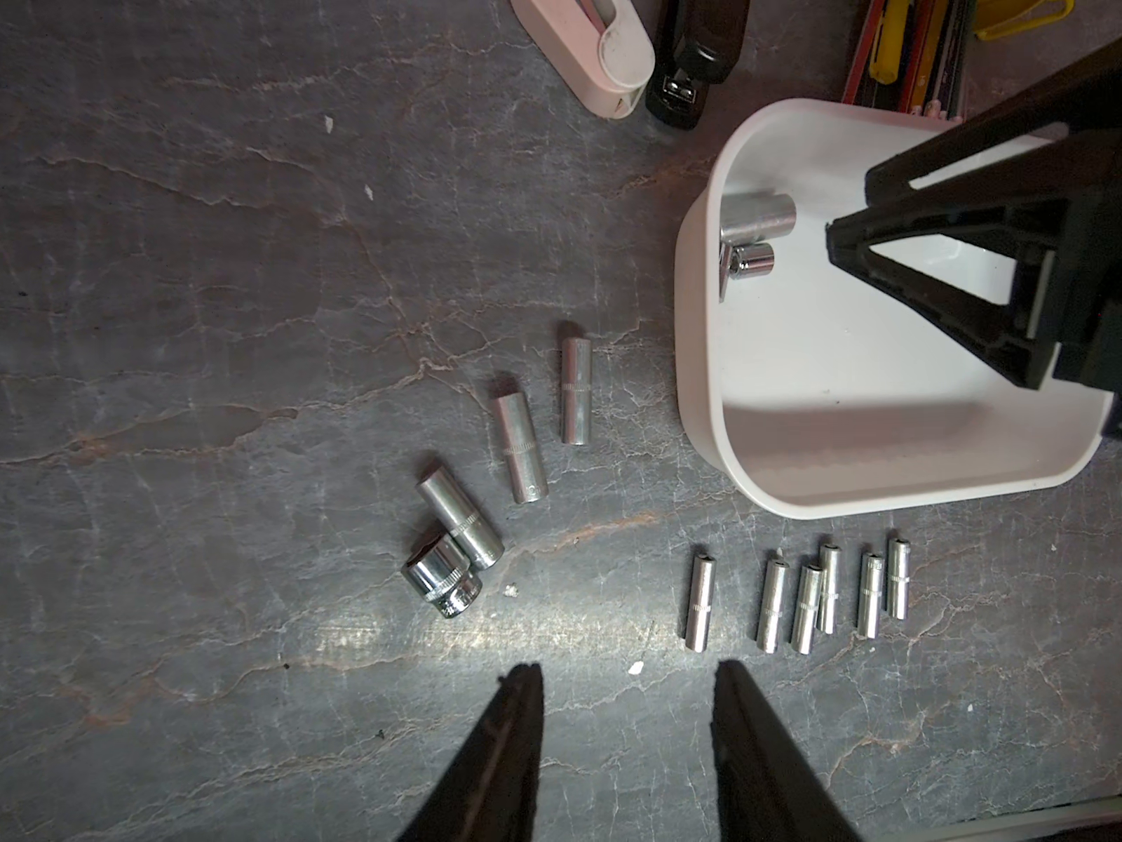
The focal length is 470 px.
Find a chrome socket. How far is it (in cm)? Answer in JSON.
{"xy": [456, 510], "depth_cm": 21.2}
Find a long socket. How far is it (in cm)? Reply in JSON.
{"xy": [703, 565], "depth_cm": 26.0}
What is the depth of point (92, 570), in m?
0.185
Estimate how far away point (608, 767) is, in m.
0.252
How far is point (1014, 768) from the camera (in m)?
0.346
